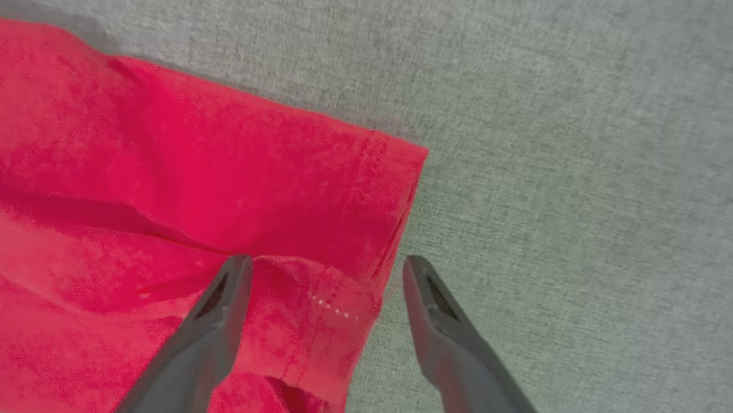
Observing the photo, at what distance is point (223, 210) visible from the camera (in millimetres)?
110

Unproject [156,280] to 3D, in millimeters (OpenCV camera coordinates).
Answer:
(-61, 22, 106)

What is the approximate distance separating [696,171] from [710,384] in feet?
0.25

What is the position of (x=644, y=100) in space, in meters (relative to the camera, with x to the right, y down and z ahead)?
(0.083, -0.032, 0.125)

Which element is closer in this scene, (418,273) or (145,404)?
(145,404)

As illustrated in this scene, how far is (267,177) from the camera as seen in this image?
110 mm

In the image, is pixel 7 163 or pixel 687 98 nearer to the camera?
pixel 7 163

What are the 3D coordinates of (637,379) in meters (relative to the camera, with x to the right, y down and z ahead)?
(0.092, 0.059, 0.142)

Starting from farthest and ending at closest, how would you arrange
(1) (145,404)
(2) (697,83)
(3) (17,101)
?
(2) (697,83) > (3) (17,101) > (1) (145,404)

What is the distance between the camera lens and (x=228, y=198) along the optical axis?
0.11 m

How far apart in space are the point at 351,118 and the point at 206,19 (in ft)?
0.17

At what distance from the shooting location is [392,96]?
11.8cm

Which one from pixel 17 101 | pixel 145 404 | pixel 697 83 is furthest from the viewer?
pixel 697 83

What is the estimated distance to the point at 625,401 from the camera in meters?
0.14

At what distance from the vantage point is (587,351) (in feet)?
0.46

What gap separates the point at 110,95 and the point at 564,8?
13.1 cm

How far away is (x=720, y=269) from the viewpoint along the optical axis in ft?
0.45

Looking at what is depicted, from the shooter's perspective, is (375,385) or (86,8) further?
(375,385)

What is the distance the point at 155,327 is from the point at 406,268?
0.08 m

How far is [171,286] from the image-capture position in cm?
10.7

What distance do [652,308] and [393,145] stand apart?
4.08 inches

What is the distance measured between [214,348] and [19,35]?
96mm

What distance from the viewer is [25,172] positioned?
0.311 feet
